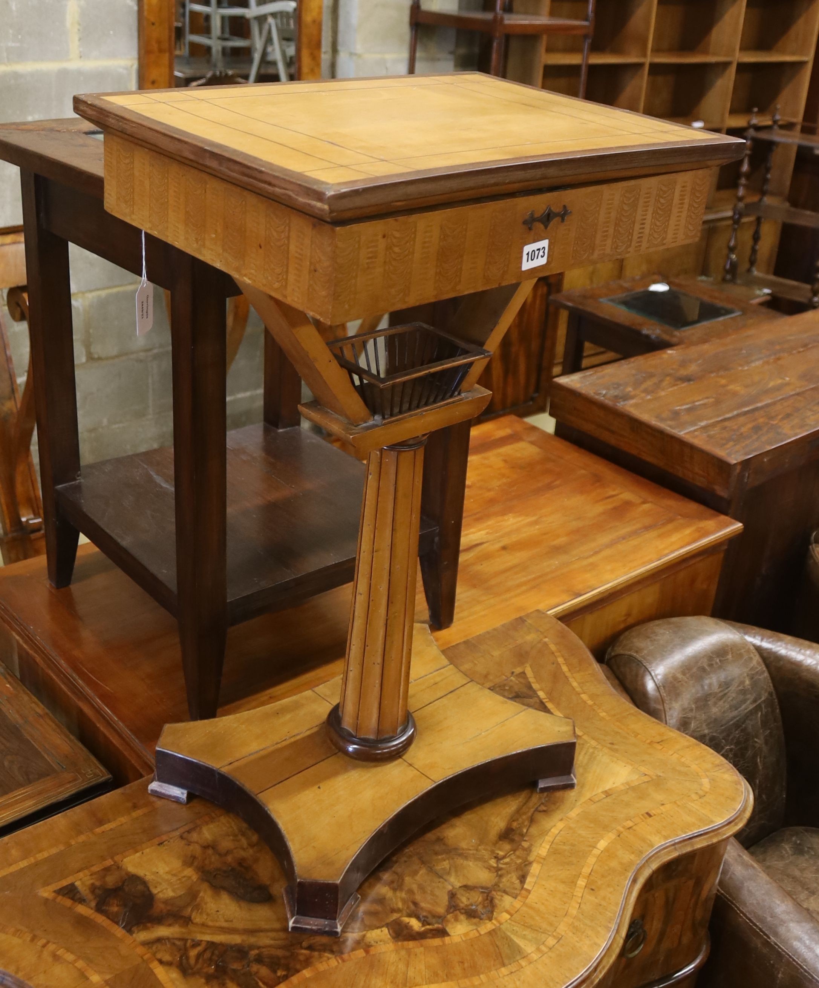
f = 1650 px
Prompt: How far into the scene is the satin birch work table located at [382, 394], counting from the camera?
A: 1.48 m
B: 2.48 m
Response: A: 1.48 m

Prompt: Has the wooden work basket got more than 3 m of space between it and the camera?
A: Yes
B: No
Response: B: No

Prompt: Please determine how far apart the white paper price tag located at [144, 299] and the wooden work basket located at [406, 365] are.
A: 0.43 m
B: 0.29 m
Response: B: 0.29 m

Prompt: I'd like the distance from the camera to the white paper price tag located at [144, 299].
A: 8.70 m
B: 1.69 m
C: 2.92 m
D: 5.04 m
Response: B: 1.69 m

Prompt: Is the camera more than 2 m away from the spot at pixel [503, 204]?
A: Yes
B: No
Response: B: No

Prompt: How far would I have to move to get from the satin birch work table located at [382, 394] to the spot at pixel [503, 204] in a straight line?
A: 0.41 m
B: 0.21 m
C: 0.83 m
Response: B: 0.21 m

